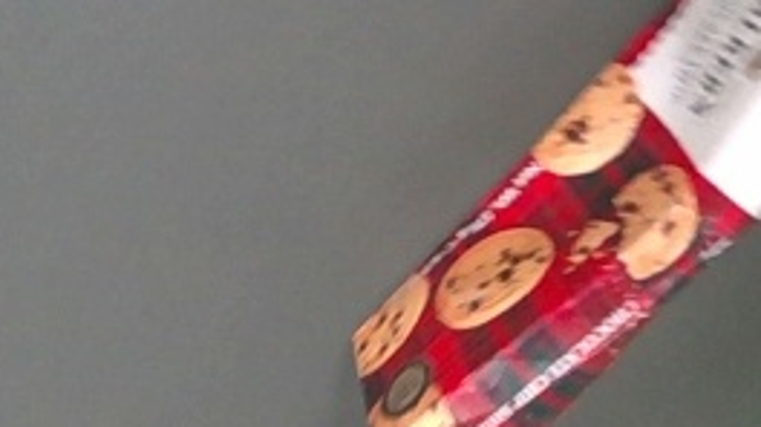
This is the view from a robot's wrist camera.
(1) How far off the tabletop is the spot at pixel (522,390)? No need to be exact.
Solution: about 0.09 m
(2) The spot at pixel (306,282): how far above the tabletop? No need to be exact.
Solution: about 0.00 m
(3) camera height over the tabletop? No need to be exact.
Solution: about 0.39 m
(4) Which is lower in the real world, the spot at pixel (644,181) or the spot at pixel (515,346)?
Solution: the spot at pixel (644,181)
